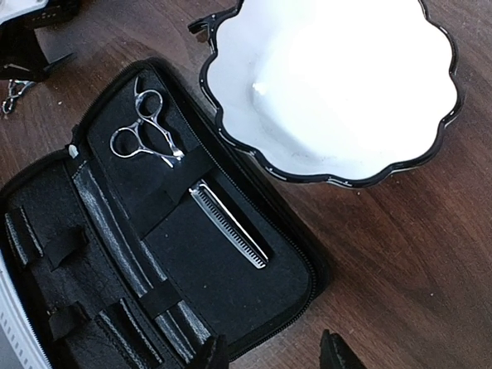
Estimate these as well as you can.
To tow the white bowl at (335, 90) closer to the centre of the photo, which side of it should the rope be tied to, right or left?
1: left 2: right
1

If the left and right halves of the photo were swapped, would the part of the black case at (91, 215) end up in the left half?
1: no 2: yes
1

